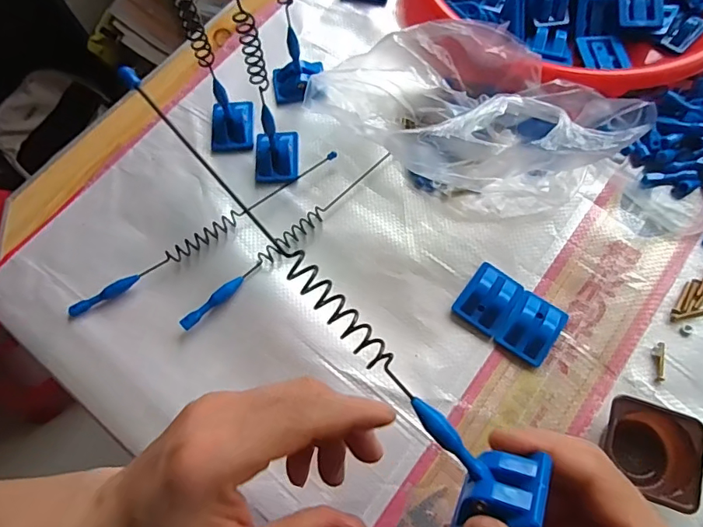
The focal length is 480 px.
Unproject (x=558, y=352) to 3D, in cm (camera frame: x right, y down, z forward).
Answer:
(14.1, 6.1, 33.0)

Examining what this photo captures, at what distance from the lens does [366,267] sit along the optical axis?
0.356 metres

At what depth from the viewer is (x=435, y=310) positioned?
13.55 inches

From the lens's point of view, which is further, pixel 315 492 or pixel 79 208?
pixel 79 208

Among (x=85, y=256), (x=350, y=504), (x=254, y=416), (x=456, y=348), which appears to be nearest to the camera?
(x=254, y=416)

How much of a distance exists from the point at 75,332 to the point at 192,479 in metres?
0.215

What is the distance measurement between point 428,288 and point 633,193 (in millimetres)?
178

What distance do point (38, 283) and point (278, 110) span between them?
0.756 ft

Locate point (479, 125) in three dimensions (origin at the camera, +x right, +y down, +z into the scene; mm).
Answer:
(87, -94, 329)

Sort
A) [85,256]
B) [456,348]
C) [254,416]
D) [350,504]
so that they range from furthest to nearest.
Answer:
[85,256] > [456,348] > [350,504] > [254,416]

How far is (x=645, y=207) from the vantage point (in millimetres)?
367

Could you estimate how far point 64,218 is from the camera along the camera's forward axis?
385 millimetres

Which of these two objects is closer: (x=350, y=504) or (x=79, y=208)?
(x=350, y=504)

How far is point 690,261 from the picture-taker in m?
0.349

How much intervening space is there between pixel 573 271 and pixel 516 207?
0.203 feet

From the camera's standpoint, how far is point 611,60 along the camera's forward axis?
396 millimetres

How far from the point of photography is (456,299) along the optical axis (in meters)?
0.343

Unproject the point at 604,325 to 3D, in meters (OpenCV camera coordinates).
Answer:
(0.175, 0.043, 0.334)

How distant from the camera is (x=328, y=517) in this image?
194 mm

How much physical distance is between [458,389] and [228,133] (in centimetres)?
26.6

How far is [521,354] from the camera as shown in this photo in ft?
1.071

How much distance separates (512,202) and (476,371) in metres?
0.131

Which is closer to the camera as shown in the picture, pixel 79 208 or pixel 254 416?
pixel 254 416
